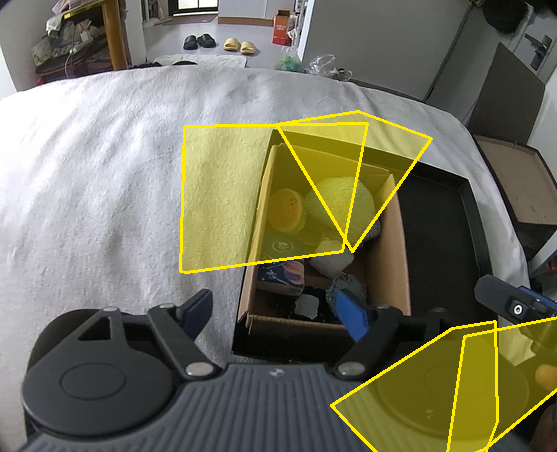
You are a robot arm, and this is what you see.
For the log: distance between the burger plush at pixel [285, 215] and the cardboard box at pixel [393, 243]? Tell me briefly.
Roughly 12.6 cm in a straight line.
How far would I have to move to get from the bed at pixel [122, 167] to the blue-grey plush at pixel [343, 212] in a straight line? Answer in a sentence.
I get 35.7 cm.
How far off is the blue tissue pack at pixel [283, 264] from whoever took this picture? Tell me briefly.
Looks like 27.0 cm.
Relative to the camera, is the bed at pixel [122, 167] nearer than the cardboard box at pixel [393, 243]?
No
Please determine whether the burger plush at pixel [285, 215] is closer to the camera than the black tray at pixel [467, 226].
Yes
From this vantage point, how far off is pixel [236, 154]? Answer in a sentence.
Pixel [236, 154] sits about 40.4 cm away.
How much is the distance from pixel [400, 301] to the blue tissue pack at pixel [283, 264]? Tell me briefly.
approx 12.7 cm
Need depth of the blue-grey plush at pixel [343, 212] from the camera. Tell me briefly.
Roughly 27.2 cm.
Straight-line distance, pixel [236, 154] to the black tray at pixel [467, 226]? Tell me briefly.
Approximately 43.6 cm.
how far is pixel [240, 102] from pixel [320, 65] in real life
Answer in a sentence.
It's about 101.6 cm.
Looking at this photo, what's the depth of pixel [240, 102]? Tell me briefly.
Looks like 49.2 cm.
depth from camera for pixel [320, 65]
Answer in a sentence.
I'd estimate 120.5 cm.
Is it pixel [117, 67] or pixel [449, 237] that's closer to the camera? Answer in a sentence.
The closer one is pixel [449, 237].
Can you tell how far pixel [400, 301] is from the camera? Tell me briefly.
Depth: 22.3 cm.
